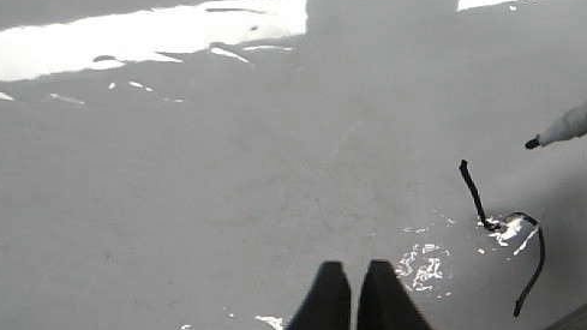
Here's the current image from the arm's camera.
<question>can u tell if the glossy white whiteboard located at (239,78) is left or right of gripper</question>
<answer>left</answer>
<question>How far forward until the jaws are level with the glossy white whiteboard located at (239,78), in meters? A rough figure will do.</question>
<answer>around 0.19 m</answer>
